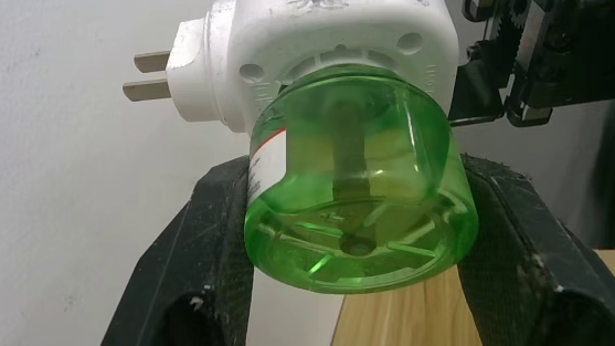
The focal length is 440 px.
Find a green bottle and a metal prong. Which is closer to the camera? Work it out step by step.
Green bottle: pixel (361, 207), depth ≈ 6.8 cm
Metal prong: pixel (155, 90), depth ≈ 10.5 cm
Depths: 6.8 < 10.5
Closer to the camera: green bottle
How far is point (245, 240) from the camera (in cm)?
7.4
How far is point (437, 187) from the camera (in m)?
0.068
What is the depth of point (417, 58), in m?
0.085
